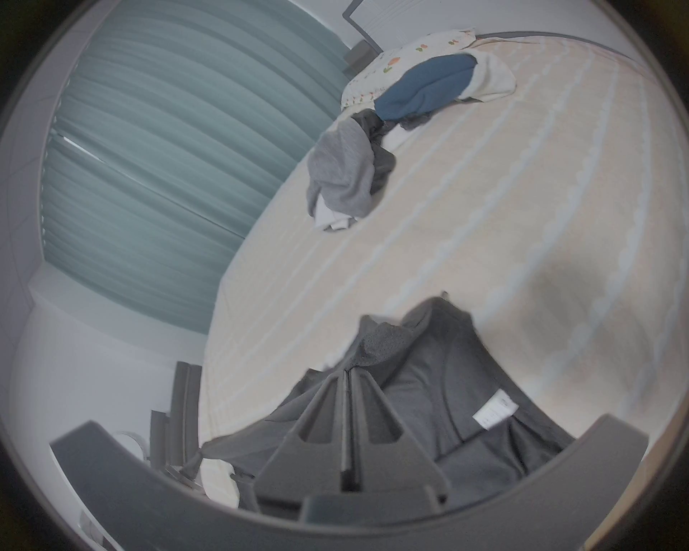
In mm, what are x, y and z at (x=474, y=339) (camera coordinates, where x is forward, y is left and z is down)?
(139, -115, 57)

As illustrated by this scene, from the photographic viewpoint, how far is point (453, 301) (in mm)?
168

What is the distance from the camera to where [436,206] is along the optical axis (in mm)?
222

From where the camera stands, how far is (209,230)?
1361mm

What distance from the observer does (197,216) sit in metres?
1.25

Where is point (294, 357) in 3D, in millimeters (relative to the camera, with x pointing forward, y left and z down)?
(306, 88, 144)

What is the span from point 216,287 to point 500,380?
7.169 feet

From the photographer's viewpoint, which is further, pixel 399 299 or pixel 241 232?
pixel 241 232

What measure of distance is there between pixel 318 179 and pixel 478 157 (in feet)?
0.91

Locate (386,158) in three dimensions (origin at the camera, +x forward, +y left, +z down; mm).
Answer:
(322, -83, -230)

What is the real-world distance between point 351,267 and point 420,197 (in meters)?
0.15

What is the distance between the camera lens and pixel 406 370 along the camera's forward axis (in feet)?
0.54

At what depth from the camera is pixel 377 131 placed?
339 mm

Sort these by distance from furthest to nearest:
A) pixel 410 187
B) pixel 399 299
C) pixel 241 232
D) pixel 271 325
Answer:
1. pixel 241 232
2. pixel 271 325
3. pixel 410 187
4. pixel 399 299

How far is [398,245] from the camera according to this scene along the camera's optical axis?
24.4cm

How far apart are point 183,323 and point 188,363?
50.3 cm

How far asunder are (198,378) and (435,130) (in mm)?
2762

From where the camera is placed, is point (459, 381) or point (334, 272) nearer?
point (459, 381)

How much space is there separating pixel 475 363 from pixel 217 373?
85.8cm

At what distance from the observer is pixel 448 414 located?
121mm

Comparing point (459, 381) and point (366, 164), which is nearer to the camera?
point (459, 381)

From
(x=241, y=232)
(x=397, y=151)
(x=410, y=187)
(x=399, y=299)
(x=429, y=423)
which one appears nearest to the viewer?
(x=429, y=423)

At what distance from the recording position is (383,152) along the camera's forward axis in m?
0.33
